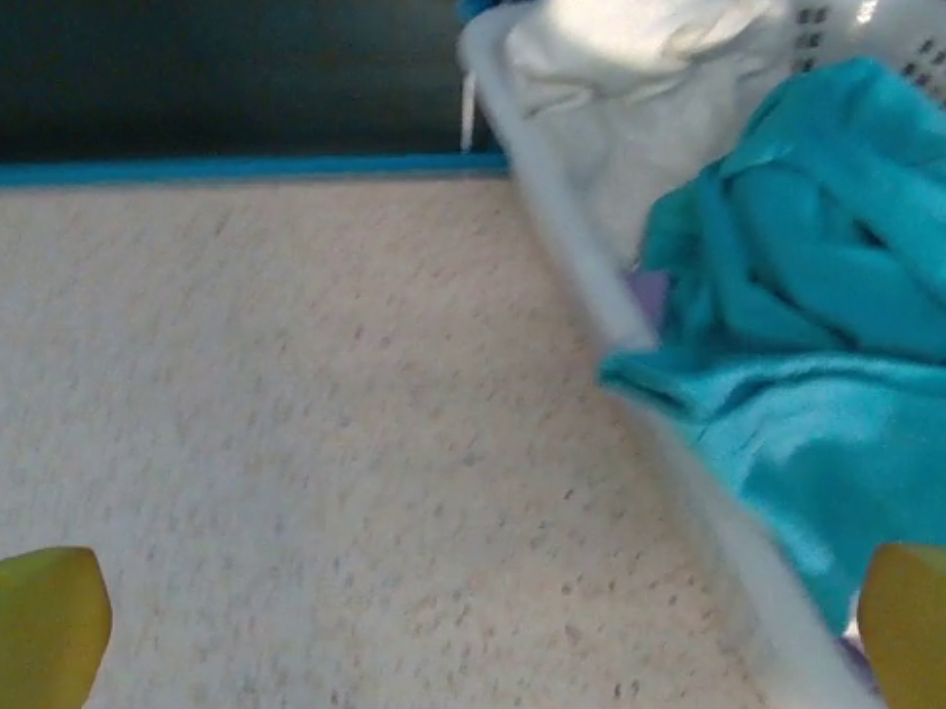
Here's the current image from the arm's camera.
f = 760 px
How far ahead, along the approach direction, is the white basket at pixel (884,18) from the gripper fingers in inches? 14.3 inches.
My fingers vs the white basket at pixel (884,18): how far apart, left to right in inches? Right: 8.6 inches.
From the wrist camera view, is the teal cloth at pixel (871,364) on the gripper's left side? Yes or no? No.
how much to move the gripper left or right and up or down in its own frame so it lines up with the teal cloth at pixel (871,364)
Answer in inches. Right: 4.6 inches, down: 1.7 inches.
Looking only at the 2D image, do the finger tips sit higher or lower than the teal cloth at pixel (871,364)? Lower.
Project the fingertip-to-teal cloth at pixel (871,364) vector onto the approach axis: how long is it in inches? 5.0 inches.
